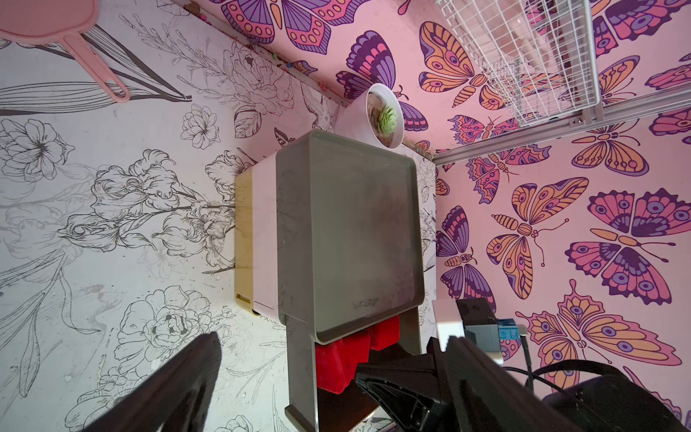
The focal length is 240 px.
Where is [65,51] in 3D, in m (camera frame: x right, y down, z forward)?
(-0.317, -0.177, 0.285)

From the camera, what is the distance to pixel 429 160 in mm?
881

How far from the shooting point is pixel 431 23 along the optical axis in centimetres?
41.9

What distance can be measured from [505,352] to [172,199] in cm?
86.4

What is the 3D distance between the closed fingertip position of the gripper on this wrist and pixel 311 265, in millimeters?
136

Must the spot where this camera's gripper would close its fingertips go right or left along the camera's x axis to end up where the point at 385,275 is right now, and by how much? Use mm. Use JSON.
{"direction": "right", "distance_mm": 64}

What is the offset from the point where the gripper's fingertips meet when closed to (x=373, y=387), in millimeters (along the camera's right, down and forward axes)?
(38, 112, 144)

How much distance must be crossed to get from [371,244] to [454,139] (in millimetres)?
651

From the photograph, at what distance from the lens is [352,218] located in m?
0.274

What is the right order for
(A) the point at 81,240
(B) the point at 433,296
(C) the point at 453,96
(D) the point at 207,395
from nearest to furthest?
(D) the point at 207,395 < (A) the point at 81,240 < (C) the point at 453,96 < (B) the point at 433,296

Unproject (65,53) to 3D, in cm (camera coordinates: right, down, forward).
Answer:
(-31.7, -17.5, 28.5)

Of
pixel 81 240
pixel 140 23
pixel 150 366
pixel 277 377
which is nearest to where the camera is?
pixel 81 240

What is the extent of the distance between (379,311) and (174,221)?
300 mm

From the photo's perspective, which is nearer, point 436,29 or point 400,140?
point 436,29

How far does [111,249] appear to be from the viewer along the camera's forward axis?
0.972 feet

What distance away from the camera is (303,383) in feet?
0.811

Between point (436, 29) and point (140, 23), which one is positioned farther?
point (436, 29)

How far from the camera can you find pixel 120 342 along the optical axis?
0.295 m

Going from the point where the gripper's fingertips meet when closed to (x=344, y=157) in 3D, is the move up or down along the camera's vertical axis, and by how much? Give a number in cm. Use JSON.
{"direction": "up", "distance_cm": 10.7}

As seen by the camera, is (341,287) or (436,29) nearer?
(341,287)

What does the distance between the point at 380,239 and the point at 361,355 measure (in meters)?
0.139

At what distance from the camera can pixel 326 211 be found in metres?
0.247

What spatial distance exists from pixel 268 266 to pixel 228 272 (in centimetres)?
12.2

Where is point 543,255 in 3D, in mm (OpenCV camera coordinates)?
(554, 108, 640)

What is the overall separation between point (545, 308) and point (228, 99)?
0.854 meters

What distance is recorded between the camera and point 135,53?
0.328m

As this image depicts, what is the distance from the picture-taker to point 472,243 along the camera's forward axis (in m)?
0.778
